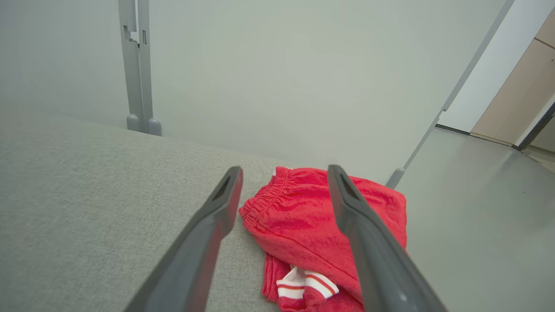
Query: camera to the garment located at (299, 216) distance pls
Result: 24.3 cm
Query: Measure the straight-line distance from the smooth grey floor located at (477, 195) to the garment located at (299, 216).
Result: 211.7 cm
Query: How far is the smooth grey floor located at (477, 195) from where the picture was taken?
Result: 163.4 cm
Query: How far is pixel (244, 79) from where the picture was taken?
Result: 66.2 cm
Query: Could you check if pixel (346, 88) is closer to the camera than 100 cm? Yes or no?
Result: yes
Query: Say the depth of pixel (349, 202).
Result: 8.3 cm
